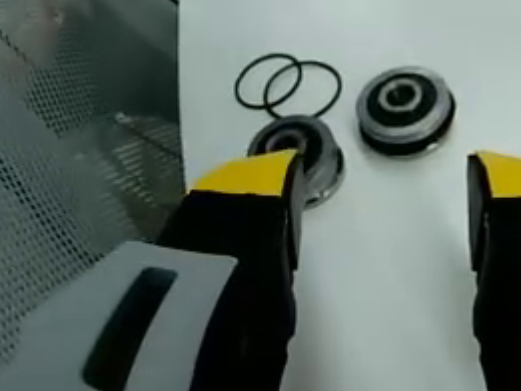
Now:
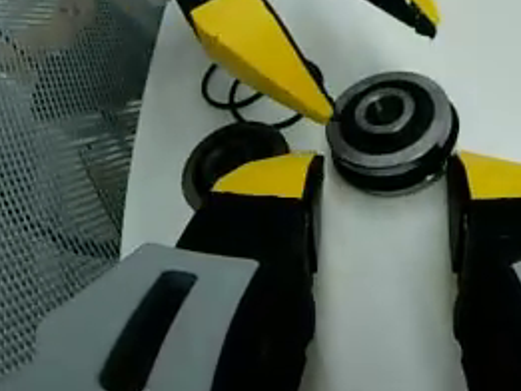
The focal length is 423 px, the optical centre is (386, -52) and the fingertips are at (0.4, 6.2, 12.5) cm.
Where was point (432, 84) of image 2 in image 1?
[434, 76]
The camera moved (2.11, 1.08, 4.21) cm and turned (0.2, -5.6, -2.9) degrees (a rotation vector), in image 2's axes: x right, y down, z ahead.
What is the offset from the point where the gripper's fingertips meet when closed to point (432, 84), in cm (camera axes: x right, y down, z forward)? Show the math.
Match in image 1: (434, 76)
Lens distortion: small
Without the rotation = (434, 76) rotated by (-0.2, 5.6, 2.9) degrees = (470, 83)
Shift in x = 470 − 432 = 38 px
Pixels from centre = 470 − 386 = 84 px
Depth = (focal length × move right − pixels from centre × move ahead) / shift = (423 × 2.11 − 84 × 4.21) / 38 = (892.53 − 353.64) / 38 = 538.89 / 38 = 14.2 cm
Right of the camera ≈ 1.6 cm
Down from the camera ≈ 4.8 cm
From the fingertips = (right, down, depth) − fingertips = (1.6, 4.8, 14.2) − (0.4, 6.2, 12.5) = (1.2, -1.4, 1.7) cm
Between the fingers? no
